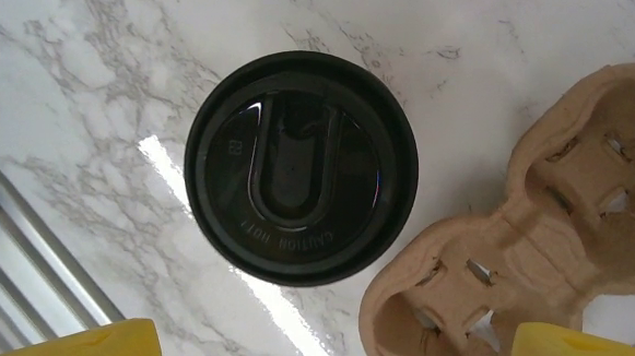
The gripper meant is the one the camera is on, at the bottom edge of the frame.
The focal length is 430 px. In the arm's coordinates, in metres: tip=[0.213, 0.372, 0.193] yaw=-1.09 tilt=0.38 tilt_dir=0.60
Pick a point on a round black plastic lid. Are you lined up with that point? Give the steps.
Round black plastic lid: at (301, 184)
Where the gripper would land: (344, 267)
Error right in the picture ≈ -0.016 m
Error up in the picture ≈ 0.031 m
Picture right, in the arm's axes = (cos(yaw), sin(yaw)) = (cos(-1.09), sin(-1.09)) = (0.462, -0.887)
Picture up, in the arm's axes = (-sin(yaw), cos(yaw)) = (0.887, 0.462)
Move = error right × picture right + error up × picture up = -0.016 × (0.462, -0.887) + 0.031 × (0.887, 0.462) = (0.020, 0.029) m
Goal = tip + move = (0.213, 0.372) + (0.020, 0.029) = (0.233, 0.401) m
Distance to move = √(0.020² + 0.029²) = 0.035 m
Lined up (within 0.02 m)? 0.035 ≥ 0.02, so no
